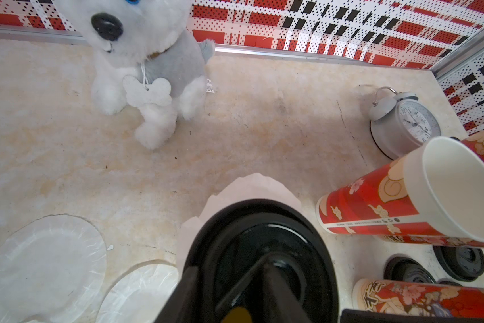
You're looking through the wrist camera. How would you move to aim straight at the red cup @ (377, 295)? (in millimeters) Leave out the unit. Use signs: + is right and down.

+192, +162

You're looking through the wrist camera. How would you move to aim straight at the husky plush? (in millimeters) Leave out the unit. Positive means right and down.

-92, -73

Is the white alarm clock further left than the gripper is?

No.

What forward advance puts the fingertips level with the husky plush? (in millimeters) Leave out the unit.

172

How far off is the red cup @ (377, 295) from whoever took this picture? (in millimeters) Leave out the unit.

249

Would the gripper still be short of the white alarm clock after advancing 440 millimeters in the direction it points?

No.

